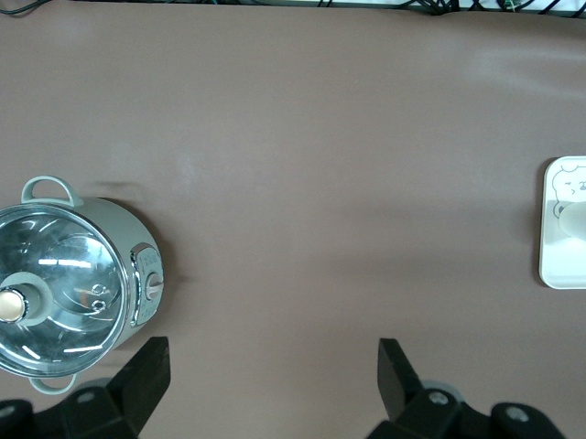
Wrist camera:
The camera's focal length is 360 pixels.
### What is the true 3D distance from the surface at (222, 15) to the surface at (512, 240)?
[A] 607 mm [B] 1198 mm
A

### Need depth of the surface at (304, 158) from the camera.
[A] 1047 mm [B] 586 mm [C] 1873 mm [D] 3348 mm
B

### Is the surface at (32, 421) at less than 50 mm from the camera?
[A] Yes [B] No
B

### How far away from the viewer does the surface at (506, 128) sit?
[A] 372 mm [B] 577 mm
B

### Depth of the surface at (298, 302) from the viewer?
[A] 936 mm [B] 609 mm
B

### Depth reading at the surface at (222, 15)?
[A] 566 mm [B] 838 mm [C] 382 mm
A

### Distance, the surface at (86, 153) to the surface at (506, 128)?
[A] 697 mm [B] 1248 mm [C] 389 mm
A

